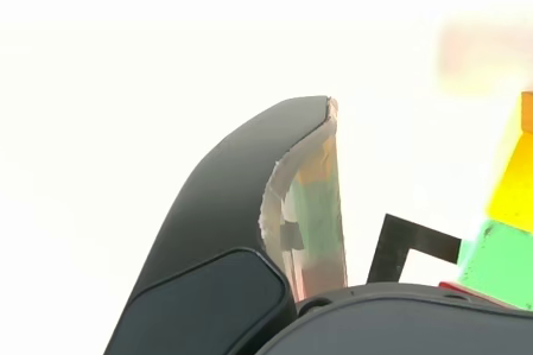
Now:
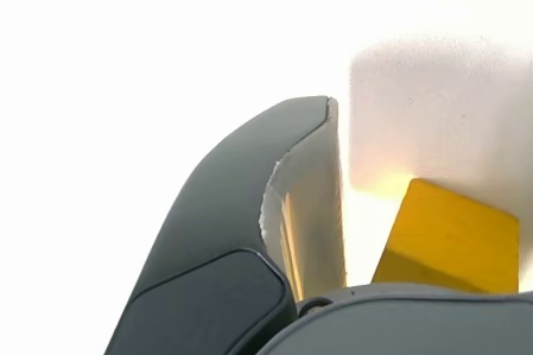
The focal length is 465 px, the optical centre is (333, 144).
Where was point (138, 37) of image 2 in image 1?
out of view
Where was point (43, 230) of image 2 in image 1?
[163, 188]
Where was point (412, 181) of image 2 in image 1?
[520, 93]
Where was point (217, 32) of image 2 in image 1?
out of view
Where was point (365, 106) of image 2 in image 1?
[483, 32]
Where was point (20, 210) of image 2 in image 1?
[144, 170]
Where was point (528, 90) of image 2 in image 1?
out of view
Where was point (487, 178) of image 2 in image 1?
out of view
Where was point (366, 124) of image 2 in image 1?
[483, 48]
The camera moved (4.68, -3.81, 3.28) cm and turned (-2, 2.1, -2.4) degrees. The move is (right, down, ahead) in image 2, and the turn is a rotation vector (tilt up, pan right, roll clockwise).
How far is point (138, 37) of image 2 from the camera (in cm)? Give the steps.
Same point in image 1: out of view, so can't triangulate
Estimated depth ~ 18.0 cm
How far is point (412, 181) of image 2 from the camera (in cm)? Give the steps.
Same point in image 1: (520, 93)
Lens distortion: small
Without the rotation = (520, 93) rotated by (2, -2.1, 2.4) degrees = (503, 85)
Shift in y = 85 - 181 = -96 px
Pixels from centre = 85 - 144 = -59 px
Depth = (focal length * move down - pixels from centre * move ahead) / shift = (465 * (-3.81) - (-59) * 3.28) / (-96) = (-1771.65 - (-193.52)) / (-96) = -1578.13 / (-96) = 16.4 cm
